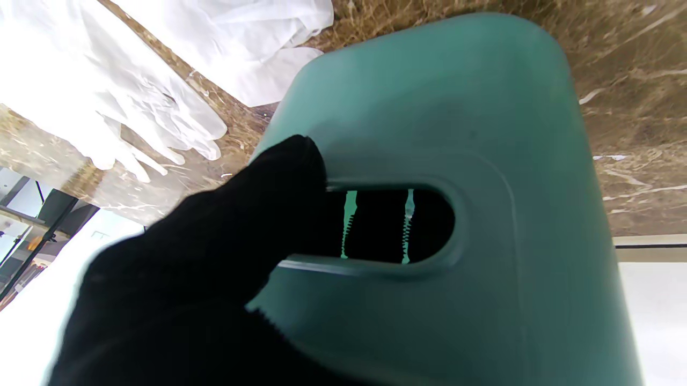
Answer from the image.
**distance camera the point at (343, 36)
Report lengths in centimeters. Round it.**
17 centimeters

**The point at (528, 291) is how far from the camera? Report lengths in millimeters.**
72 millimeters

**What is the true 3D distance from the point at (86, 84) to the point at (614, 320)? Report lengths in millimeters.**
377 millimeters

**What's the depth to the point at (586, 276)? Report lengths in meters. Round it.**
0.07 meters

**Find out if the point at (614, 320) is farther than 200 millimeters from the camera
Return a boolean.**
False

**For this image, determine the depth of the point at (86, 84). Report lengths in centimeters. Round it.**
26 centimeters

